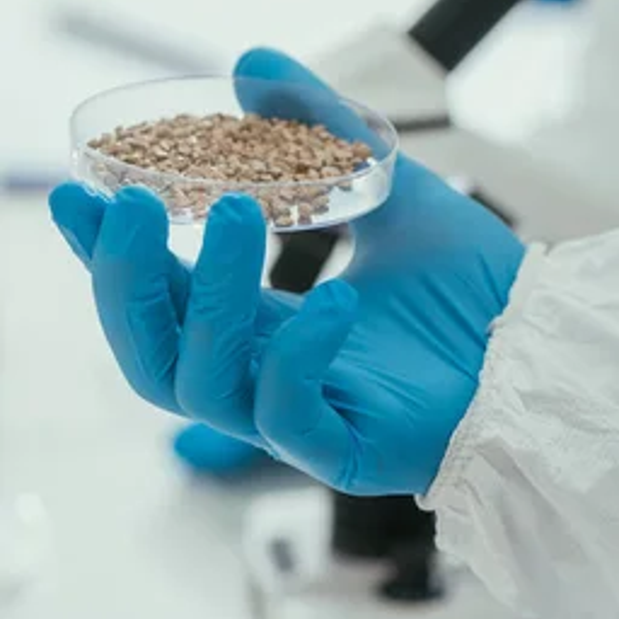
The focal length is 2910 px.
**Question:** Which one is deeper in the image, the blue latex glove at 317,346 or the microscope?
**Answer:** The microscope

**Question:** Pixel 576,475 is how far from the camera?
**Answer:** ~91.4 cm

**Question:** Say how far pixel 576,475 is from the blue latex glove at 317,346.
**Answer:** ~10.7 cm

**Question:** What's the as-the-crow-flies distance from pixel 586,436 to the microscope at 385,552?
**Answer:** ~22.9 cm

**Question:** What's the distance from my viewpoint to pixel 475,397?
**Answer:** ~92.0 cm

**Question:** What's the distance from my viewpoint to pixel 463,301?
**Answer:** ~95.1 cm

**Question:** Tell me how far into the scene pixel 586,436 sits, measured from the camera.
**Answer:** ~92.3 cm

